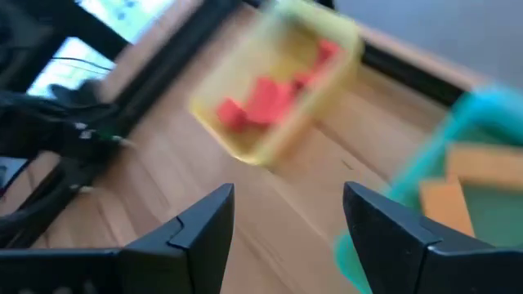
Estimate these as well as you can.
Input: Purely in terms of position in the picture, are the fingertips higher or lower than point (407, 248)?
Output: higher
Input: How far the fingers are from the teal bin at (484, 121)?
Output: 22.9 cm
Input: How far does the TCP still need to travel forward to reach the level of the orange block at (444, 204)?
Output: 9.1 cm
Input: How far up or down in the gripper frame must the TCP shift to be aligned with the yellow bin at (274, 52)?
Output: 5.1 cm up
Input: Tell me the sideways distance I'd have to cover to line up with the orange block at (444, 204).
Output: 13.5 cm to the right
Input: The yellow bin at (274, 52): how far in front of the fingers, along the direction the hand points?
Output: 30.3 cm
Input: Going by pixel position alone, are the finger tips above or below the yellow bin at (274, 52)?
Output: below
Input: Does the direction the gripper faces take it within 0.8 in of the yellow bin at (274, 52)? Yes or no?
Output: no
